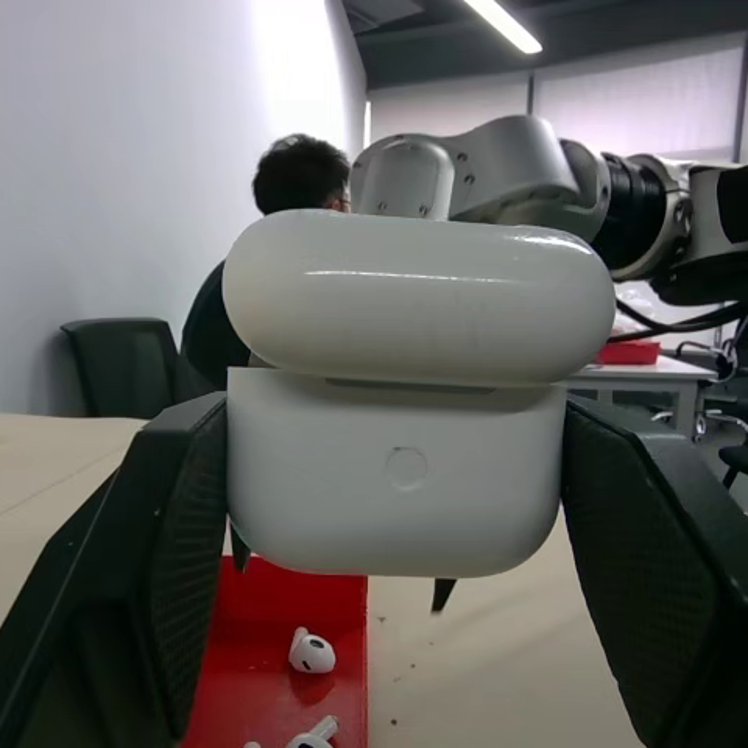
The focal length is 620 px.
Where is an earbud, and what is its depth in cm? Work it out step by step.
Position in the image: (310, 653)
Endpoints: (292, 646), (336, 661)
Apparent size = sqrt((336 - 292)**2 + (661 - 646)**2) = 46 px
Physical size ~ 2.0 cm
Depth = focal length * physical size / apparent size = 620 * 2.0 / 46 = 27.0 cm
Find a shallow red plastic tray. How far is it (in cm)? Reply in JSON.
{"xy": [273, 712], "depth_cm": 23.8}
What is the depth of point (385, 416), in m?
0.088
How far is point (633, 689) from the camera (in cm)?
7.1
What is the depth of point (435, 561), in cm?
9.0
